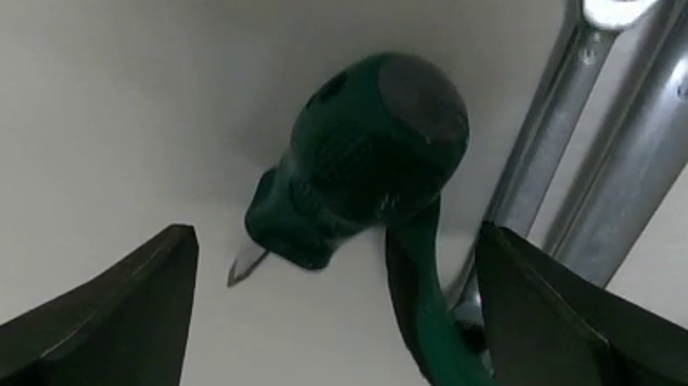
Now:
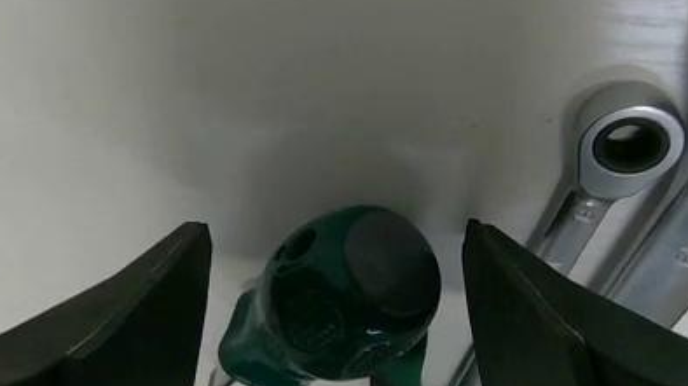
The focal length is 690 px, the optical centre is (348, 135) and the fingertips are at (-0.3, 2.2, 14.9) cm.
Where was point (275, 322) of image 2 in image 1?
[309, 167]
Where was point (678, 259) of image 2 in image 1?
[681, 94]
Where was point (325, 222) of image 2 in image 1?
[351, 68]
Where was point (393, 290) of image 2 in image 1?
[423, 125]
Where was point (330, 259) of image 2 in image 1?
[363, 97]
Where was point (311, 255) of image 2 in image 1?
[344, 96]
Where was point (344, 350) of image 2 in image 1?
[374, 194]
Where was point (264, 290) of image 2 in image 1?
[297, 139]
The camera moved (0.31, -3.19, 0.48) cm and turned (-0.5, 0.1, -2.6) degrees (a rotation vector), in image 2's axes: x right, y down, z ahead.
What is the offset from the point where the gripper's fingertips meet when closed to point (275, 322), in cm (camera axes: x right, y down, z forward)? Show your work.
Same point in image 1: (309, 167)
Lens distortion: small
Corrected for the turn = (309, 167) rotated by (0.5, -0.1, 2.6) degrees = (307, 159)
Parallax in y = 159 - 322 = -163 px
Pixels from centre = 159 - 135 = 24 px
Depth = (focal length · move down - pixels from centre · move ahead) / parallax = (690 · (-3.19) - 24 · 0.48) / (-163) = (-2201.1 - 11.52) / (-163) = -2212.62 / (-163) = 13.6 cm
Right of the camera = (x - centre x) · depth / focal length = (275 - 348) · 13.6 / 690 = -1.4 cm
Down from the camera = (y - centre y) · depth / focal length = (322 - 135) · 13.6 / 690 = 3.7 cm
Offset = (right, down, depth) - fingertips = (-1.4, 3.7, 13.6) - (-0.3, 2.2, 14.9) = (-1.1, 1.5, -1.3) cm
Between the fingers? yes
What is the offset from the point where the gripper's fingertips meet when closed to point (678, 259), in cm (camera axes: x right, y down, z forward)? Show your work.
Same point in image 1: (681, 94)
Lens distortion: small
Corrected for the turn = (681, 94) rotated by (0.5, -0.1, 2.6) degrees = (681, 103)
Parallax in y = 103 - 259 = -156 px
Pixels from centre = 103 - 135 = -32 px
Depth = (focal length · move down - pixels from centre · move ahead) / parallax = (690 · (-3.19) - (-32) · 0.48) / (-156) = (-2201.1 - (-15.36)) / (-156) = -2185.74 / (-156) = 14.0 cm
Right of the camera = (x - centre x) · depth / focal length = (678 - 348) · 14.0 / 690 = 6.7 cm
Down from the camera = (y - centre y) · depth / focal length = (259 - 135) · 14.0 / 690 = 2.5 cm
Offset = (right, down, depth) - fingertips = (6.7, 2.5, 14.0) - (-0.3, 2.2, 14.9) = (7.0, 0.3, -0.9) cm
Between the fingers? no
